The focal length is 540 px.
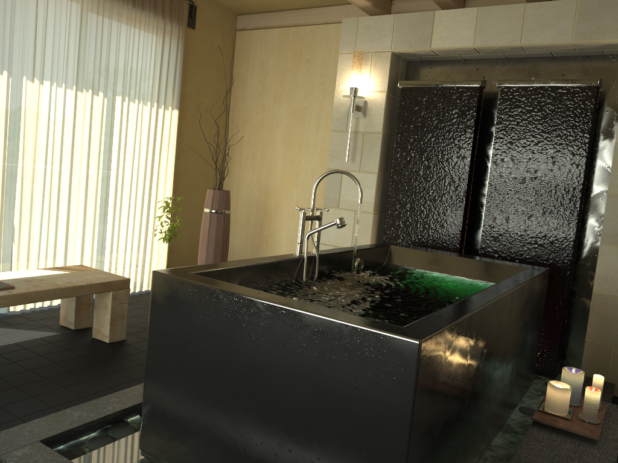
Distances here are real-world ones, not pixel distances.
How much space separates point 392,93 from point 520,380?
7.55 ft

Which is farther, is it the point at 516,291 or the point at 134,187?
the point at 134,187

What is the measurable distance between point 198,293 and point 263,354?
0.33 metres

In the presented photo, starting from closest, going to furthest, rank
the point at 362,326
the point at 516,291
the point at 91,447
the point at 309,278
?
the point at 362,326, the point at 91,447, the point at 516,291, the point at 309,278

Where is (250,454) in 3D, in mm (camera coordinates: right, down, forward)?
(-195, 767, 1770)

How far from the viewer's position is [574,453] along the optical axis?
2.07 m

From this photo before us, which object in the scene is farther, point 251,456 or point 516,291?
point 516,291

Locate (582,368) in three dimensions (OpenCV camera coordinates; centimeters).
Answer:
(173, 92, 338)

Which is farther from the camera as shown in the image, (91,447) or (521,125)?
(521,125)

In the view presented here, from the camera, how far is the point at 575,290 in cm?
367

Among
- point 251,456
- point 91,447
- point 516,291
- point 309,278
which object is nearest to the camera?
point 251,456

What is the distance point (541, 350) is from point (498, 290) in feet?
4.96

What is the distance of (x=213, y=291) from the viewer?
1.84m

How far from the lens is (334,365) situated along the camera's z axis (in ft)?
5.21

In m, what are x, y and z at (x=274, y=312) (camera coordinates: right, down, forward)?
(-0.11, 0.28, 1.70)

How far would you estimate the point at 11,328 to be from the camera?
3.42 m

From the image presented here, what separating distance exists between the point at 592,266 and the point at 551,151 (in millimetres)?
847

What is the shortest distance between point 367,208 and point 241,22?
2408 millimetres

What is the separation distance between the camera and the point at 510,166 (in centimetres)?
361

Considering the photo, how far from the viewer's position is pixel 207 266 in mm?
2194

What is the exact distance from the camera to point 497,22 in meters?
3.62

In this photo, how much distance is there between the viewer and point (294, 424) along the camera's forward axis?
1.67m

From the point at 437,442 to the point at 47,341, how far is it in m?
2.54
